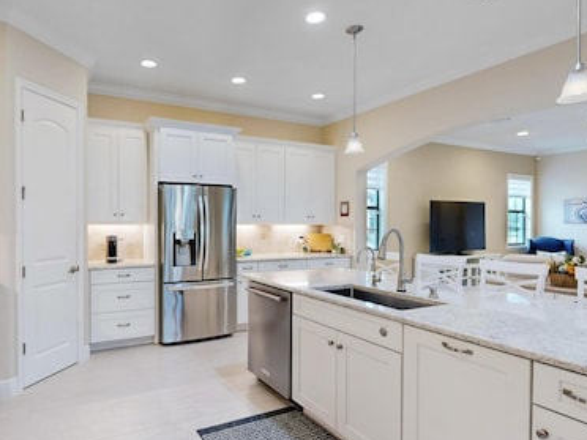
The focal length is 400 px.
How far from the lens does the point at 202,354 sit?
4.02 m

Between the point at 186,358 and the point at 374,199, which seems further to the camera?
the point at 374,199

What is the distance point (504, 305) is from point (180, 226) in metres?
3.08

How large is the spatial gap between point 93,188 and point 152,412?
244cm

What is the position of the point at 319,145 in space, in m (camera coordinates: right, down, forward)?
(0.32, -1.07, 5.96)

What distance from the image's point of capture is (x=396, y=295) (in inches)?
104

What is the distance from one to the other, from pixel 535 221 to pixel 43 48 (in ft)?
33.2

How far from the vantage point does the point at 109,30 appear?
125 inches

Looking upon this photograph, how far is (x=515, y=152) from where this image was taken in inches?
369

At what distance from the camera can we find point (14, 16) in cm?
275

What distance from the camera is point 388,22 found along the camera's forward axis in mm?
3421

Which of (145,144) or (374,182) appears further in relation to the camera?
(374,182)

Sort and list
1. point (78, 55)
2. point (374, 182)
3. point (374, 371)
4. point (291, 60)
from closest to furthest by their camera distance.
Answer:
point (374, 371)
point (78, 55)
point (291, 60)
point (374, 182)

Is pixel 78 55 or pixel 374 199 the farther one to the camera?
pixel 374 199

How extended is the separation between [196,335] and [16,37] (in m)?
3.33

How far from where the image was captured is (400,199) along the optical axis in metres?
7.21

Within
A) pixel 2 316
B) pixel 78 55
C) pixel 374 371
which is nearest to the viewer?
pixel 374 371

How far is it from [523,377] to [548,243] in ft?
28.9

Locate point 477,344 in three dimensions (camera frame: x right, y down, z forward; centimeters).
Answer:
(72, 51, 176)

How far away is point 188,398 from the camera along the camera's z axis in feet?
9.81

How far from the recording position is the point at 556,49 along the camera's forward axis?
149 inches

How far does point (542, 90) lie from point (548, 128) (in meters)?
3.98

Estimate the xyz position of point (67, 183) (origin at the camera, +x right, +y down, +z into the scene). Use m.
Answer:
(-2.05, -0.33, 3.30)
